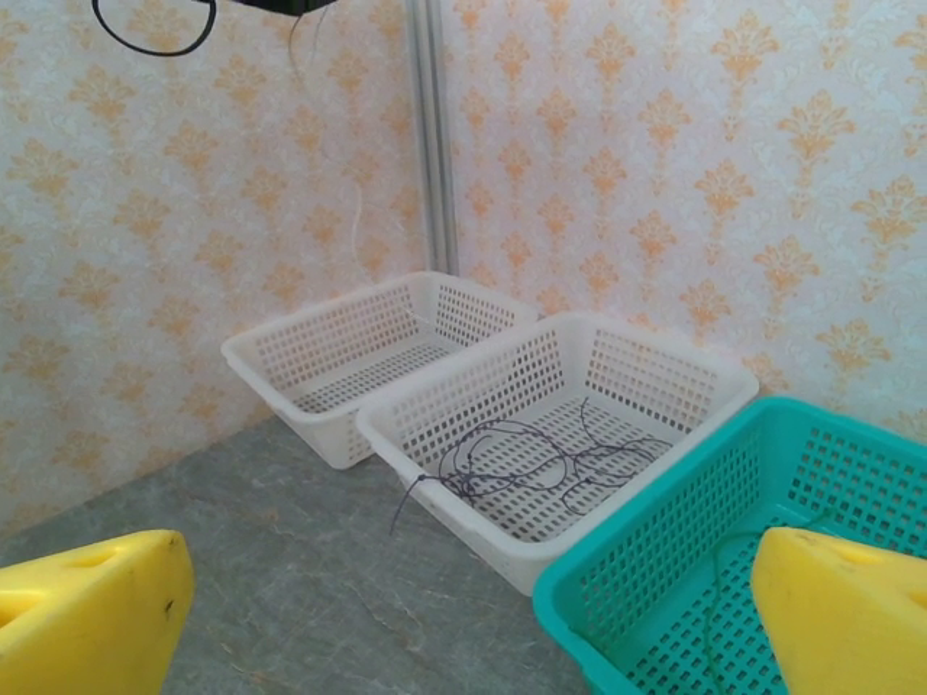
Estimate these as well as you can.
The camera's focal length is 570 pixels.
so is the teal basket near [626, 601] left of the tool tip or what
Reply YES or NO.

NO

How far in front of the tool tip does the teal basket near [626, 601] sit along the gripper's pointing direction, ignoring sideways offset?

231 mm

